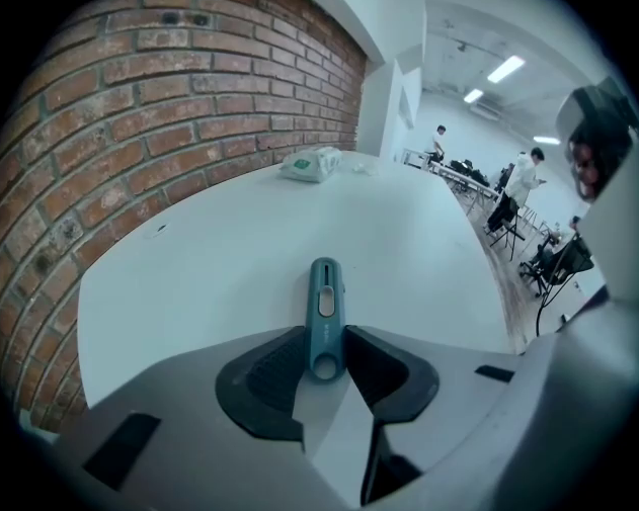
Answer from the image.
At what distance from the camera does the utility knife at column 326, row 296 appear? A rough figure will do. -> 114 millimetres
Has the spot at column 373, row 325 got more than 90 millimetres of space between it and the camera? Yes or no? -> yes
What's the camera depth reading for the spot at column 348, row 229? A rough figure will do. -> 209 millimetres
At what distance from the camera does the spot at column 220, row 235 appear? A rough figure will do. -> 188 millimetres
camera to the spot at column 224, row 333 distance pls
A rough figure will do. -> 104 millimetres
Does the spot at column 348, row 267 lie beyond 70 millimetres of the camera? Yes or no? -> yes
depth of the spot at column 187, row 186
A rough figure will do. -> 277 millimetres
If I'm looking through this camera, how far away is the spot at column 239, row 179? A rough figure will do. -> 352 millimetres
